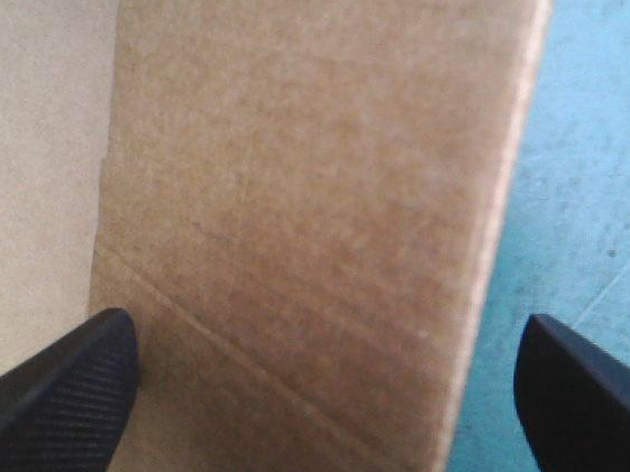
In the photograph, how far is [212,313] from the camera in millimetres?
109

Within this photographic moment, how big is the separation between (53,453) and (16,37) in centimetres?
14.9

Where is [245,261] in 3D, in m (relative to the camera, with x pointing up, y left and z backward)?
(-0.005, 0.013, -0.101)

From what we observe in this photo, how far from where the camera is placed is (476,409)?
0.614 ft

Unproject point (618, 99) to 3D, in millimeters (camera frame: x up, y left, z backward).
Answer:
(41, -89, -162)

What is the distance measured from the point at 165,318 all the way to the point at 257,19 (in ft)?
0.221

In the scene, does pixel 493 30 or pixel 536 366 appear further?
pixel 536 366

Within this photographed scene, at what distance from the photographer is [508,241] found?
175 millimetres

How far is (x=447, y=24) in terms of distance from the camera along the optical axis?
67mm

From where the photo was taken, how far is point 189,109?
0.116 meters

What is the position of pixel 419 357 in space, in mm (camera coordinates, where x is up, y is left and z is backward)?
(-16, -14, -73)

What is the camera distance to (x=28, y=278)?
20.0cm

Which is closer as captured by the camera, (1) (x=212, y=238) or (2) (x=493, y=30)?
(2) (x=493, y=30)

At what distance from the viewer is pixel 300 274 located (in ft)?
0.294

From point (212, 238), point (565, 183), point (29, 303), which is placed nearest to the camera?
point (212, 238)

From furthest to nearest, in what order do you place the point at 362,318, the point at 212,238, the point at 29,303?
the point at 29,303
the point at 212,238
the point at 362,318

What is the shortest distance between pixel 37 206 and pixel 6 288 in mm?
33

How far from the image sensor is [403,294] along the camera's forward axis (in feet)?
0.244

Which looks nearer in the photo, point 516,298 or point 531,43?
point 531,43

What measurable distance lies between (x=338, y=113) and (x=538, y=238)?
0.115 m

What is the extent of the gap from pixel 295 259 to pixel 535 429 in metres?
0.064

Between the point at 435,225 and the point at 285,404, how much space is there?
0.140 feet

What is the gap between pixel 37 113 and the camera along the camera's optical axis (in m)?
0.188
